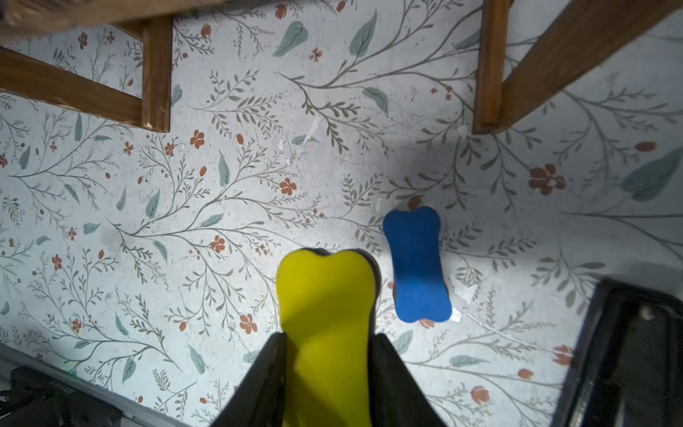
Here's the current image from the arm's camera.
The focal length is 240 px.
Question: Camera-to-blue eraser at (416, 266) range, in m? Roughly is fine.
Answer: 0.16 meters

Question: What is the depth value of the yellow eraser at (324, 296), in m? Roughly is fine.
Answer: 0.09 meters

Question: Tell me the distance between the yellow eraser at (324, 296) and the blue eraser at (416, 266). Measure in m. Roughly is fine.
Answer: 0.09 meters

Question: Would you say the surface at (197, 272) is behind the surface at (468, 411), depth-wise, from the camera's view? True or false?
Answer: true

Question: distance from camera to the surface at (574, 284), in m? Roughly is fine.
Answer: 0.15 meters

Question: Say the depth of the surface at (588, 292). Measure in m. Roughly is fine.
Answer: 0.15 meters

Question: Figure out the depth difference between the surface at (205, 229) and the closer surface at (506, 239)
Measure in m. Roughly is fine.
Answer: 0.07 meters

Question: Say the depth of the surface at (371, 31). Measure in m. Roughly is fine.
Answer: 0.18 meters

